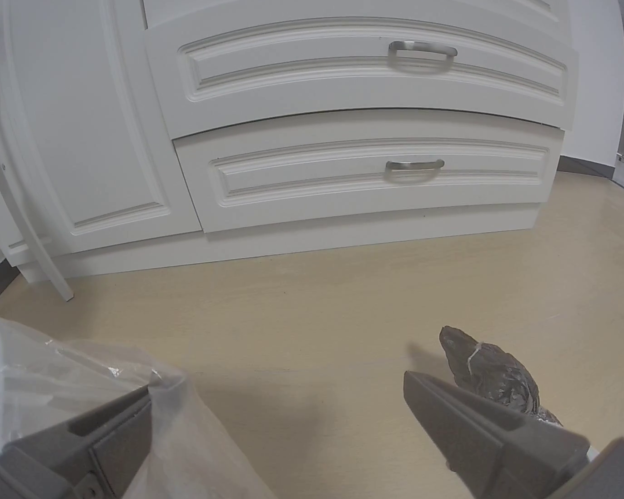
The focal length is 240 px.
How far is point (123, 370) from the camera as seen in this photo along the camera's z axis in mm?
270

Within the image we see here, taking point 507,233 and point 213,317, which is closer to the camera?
point 213,317

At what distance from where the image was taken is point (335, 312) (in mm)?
356

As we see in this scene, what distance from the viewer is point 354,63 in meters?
0.283

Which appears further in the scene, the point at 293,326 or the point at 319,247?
the point at 319,247

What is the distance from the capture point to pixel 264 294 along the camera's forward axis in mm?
398

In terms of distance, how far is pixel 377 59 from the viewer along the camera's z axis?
27.9cm

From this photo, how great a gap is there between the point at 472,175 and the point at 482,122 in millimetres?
102

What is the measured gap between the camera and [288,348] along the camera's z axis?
1.009ft

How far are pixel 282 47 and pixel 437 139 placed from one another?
11.18 inches

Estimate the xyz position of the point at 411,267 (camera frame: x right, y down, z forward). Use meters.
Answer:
(0.187, 0.033, 0.425)

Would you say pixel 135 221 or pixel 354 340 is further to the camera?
pixel 135 221

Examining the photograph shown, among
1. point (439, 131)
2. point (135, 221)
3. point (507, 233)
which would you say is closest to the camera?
point (439, 131)

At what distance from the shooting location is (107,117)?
28.4cm

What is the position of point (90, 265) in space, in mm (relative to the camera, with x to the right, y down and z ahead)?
(-578, 36, 461)

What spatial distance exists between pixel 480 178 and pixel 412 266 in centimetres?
22.9

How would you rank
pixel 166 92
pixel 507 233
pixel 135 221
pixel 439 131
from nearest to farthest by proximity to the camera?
pixel 166 92 < pixel 439 131 < pixel 135 221 < pixel 507 233

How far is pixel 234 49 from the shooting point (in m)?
0.258

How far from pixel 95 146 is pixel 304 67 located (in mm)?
390

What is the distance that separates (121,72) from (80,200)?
11.17 inches

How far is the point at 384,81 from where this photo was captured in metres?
0.298

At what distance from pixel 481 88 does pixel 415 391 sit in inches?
17.87

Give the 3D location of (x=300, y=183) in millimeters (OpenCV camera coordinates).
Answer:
(-18, -113, 398)
